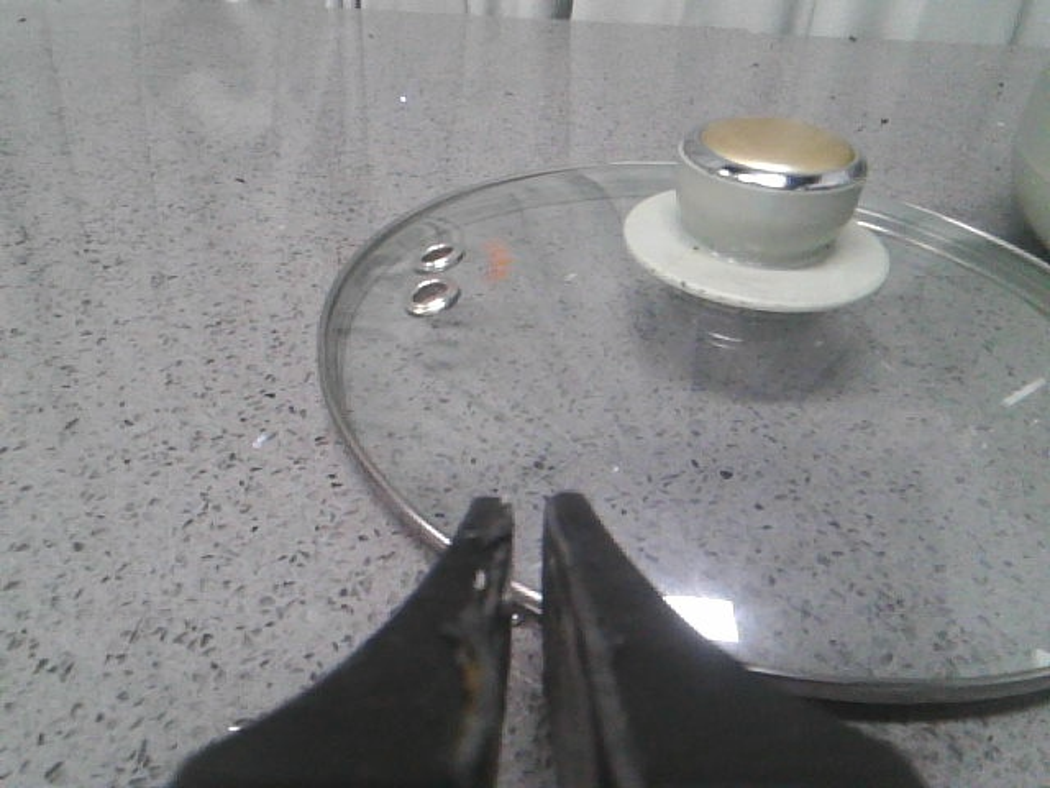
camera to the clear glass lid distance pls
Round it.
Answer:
Around 19 cm.
